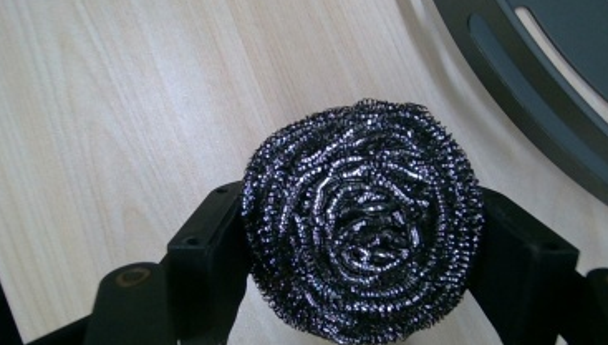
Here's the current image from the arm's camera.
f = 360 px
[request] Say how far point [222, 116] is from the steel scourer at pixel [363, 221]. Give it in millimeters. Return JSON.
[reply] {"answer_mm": 117}
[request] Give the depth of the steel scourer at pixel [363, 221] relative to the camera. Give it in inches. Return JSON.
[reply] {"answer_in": 2.5}
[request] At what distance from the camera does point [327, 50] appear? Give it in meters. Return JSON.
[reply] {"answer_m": 0.162}
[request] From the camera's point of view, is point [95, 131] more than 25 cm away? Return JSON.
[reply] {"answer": false}
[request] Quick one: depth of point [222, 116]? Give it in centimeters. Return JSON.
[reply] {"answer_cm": 16.6}
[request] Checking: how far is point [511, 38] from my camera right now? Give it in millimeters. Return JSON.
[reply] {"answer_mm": 126}
